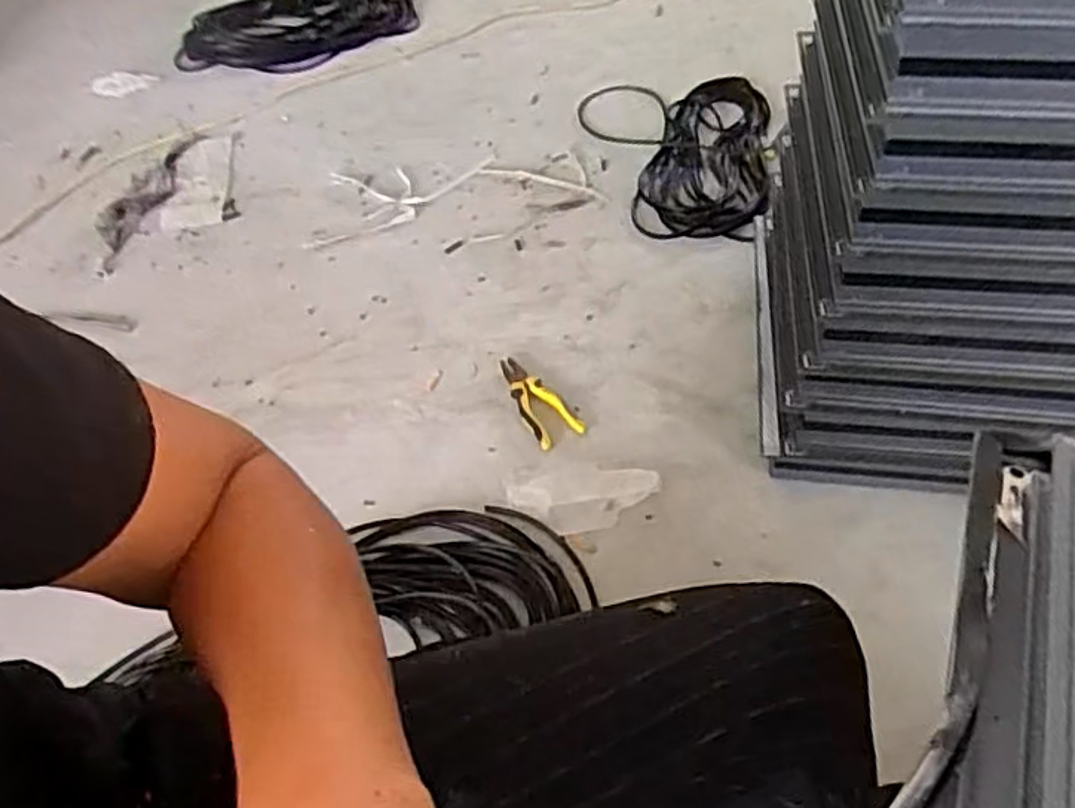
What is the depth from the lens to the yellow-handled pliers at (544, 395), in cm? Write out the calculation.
Opposite edges: (501, 359), (552, 448)
Actual size across the view: about 15.6 cm
Apparent size = sqrt((552 - 501)^2 + (448 - 359)^2) = 103 px
Focal length: about 870 px
Depth = focal length * actual size / apparent size = 870 * 15.6 / 103 = 131.8 cm
